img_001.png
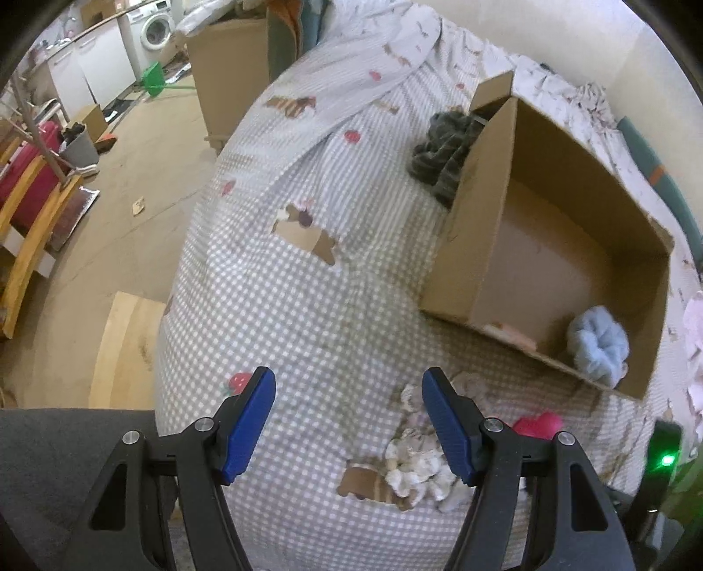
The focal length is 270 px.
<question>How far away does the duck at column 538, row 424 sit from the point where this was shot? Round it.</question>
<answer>18cm</answer>
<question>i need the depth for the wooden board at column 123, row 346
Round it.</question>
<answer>47cm</answer>
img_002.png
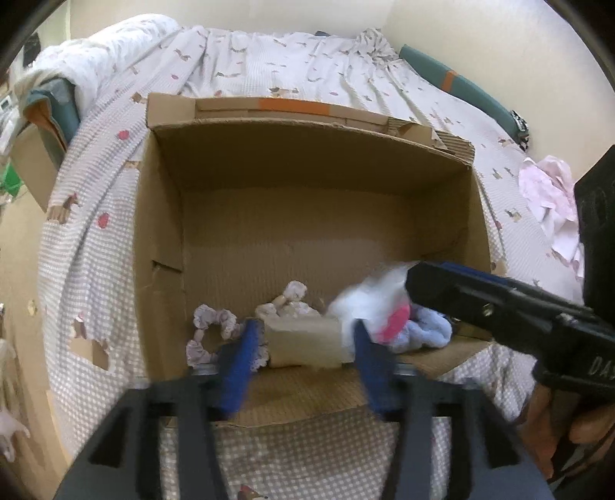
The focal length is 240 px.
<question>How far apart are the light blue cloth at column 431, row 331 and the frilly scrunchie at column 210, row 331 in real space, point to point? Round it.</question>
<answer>20cm</answer>
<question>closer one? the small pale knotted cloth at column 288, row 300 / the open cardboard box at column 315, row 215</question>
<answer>The small pale knotted cloth</answer>
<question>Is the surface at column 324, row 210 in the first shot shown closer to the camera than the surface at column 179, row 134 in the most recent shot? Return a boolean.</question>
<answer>False</answer>
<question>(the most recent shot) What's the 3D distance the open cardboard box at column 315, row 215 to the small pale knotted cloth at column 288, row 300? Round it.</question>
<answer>9cm</answer>
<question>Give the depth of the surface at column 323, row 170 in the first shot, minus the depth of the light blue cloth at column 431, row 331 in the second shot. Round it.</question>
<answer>7cm</answer>
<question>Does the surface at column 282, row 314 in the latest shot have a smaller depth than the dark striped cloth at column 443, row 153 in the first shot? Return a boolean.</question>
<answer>True</answer>
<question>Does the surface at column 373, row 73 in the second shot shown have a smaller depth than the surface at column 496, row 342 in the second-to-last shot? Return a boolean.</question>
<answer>False</answer>
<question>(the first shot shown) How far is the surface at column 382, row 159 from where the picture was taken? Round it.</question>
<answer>28cm</answer>
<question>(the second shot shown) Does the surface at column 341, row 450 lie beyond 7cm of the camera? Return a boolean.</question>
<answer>True</answer>
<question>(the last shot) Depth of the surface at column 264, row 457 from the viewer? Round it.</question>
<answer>15cm</answer>
